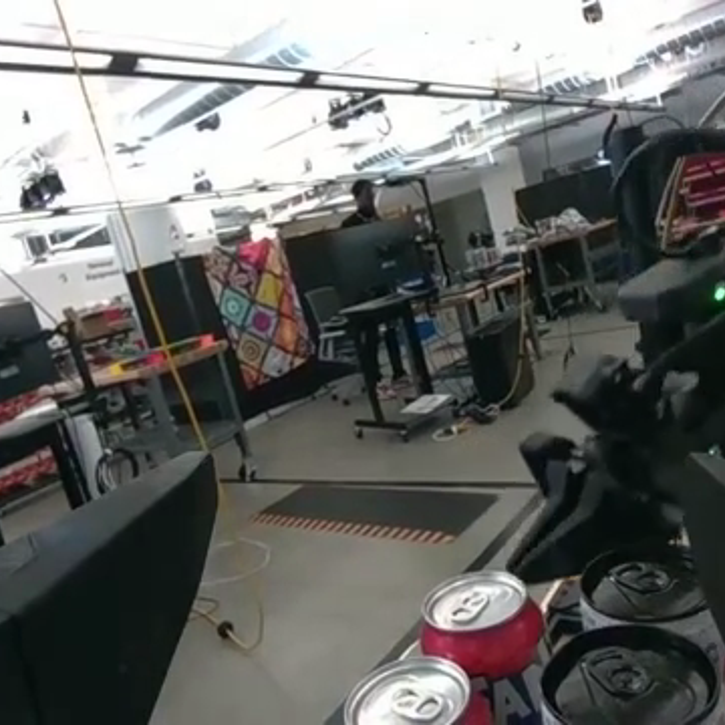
(1) How far should the end effector advance along its axis to be level with the Coca-Cola can seen at column 482, row 615? Answer in millimeters. Just the number.
Solution: 161
(2) To get my fingers lined up with the Coca-Cola can seen at column 482, row 615, which way and how far do I move sideways? Answer in millimeters. Just the number. Count left as positive.
Solution: -38
(3) Compute the up-down displacement of the Coca-Cola can seen at column 482, row 615 from the gripper's pointing axis in the end effector's frame. Answer in millimeters. Just the number. Use signs: + is down.
Solution: 166
